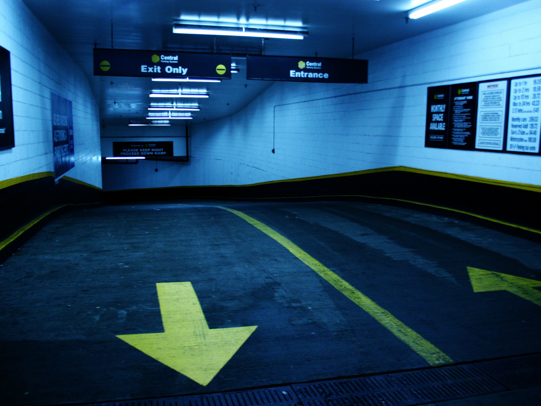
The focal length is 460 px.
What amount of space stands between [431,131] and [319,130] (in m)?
4.71

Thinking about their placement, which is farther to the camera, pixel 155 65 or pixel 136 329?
pixel 155 65

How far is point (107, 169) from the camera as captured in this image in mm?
32250

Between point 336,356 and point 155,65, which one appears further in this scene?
point 155,65

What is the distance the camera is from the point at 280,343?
11.0 feet

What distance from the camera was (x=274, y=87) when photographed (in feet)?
54.3

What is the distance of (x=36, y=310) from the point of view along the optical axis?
12.5ft

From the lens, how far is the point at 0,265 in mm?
4977

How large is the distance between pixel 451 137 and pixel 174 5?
524 cm

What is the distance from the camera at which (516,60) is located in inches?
266

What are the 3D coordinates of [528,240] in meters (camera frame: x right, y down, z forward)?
(3.66, 0.53, 6.44)

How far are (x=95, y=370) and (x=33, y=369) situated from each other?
1.31 ft

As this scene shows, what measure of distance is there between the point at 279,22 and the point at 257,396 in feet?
23.5

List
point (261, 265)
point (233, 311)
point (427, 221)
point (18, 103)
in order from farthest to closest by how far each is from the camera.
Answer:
point (427, 221) → point (18, 103) → point (261, 265) → point (233, 311)

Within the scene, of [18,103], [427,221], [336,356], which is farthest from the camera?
[427,221]

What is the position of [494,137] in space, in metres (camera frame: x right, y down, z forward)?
(3.55, -1.04, 7.21)

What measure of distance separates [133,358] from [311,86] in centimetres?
1129

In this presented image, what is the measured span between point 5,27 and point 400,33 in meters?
6.76

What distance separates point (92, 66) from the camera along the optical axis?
1295cm

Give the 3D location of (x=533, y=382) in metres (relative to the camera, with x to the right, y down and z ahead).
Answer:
(1.67, 1.14, 2.89)

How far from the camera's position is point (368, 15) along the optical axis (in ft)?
25.3

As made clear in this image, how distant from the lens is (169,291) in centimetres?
435

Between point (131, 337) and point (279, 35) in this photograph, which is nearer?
point (131, 337)
